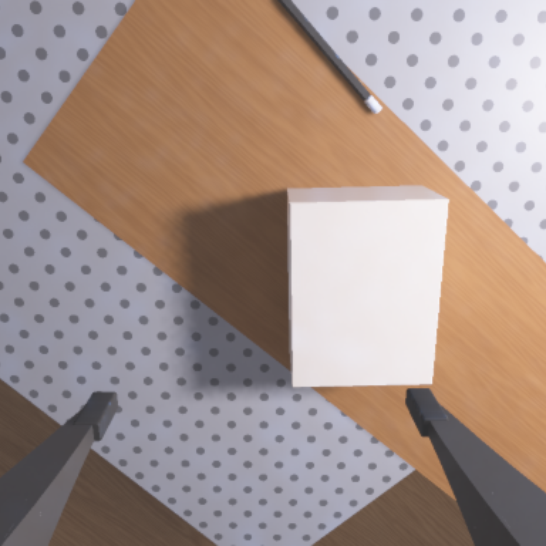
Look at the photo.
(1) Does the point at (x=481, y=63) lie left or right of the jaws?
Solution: right
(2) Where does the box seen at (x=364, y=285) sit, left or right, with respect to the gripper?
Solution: right
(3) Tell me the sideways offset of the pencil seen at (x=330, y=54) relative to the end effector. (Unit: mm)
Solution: 53 mm to the right
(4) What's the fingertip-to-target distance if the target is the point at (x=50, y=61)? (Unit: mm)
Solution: about 354 mm
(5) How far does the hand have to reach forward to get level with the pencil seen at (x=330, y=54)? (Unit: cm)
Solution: about 26.5 cm
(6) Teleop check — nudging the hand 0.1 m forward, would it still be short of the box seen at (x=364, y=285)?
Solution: yes
